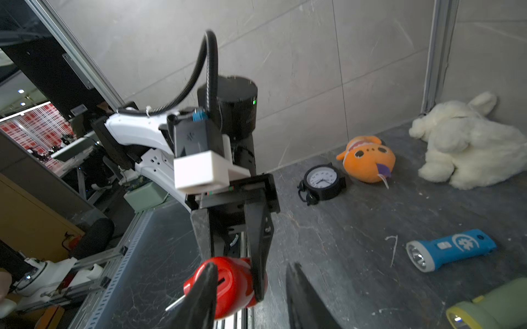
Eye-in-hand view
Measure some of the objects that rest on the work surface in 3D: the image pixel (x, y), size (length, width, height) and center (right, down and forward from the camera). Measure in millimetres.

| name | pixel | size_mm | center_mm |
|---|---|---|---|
| orange plush toy | [365, 158] | [199, 115, 92] | [312, -27, 533] |
| black alarm clock | [322, 182] | [129, 93, 39] | [168, 58, 558] |

